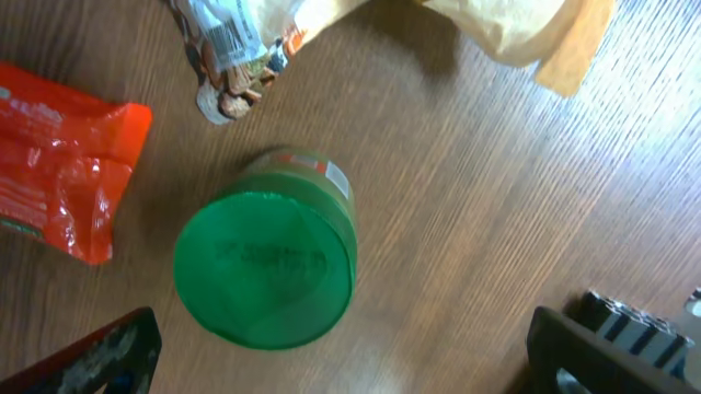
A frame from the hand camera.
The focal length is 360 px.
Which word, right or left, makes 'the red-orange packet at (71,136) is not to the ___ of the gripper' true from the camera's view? right
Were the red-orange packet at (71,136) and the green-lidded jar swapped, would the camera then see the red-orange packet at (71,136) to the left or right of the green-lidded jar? right
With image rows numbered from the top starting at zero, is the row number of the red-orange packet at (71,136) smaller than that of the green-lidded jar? yes
